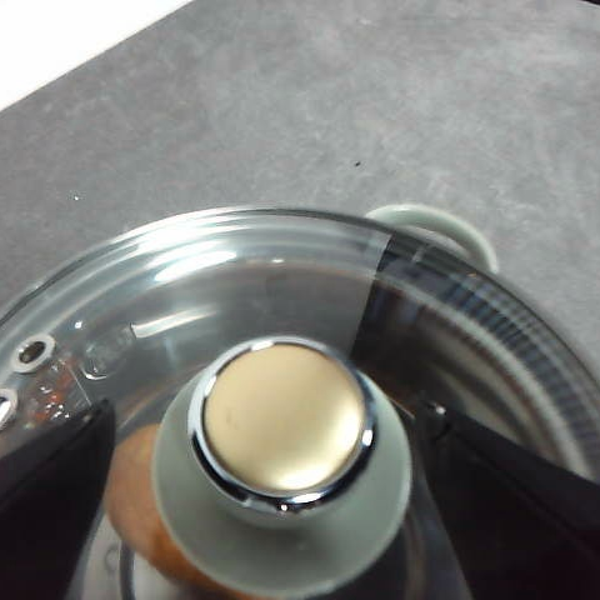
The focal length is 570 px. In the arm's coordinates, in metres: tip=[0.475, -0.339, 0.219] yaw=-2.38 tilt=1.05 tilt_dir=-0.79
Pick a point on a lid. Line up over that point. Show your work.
Lid: at (124, 325)
Spot straight below the gripper: (265, 426)
Offset right in the image ≈ -0.060 m
Offset up in the image ≈ 0.075 m
Image right, in the arm's axes = (cos(yaw), sin(yaw)) = (cos(-2.38), sin(-2.38)) = (-0.724, -0.690)
Image up, in the arm's axes = (-sin(yaw), cos(yaw)) = (0.690, -0.724)
Move = offset right × image right + offset up × image up = -0.060 × (-0.724, -0.690) + 0.075 × (0.690, -0.724) = (0.095, -0.013) m
Target = tip + move = (0.475, -0.339) + (0.095, -0.013) = (0.570, -0.352) m
Length of the move = √(0.095² + (-0.013)²) = 0.096 m
Lined up already (within 0.02 m)? 0.096 ≥ 0.02, so no
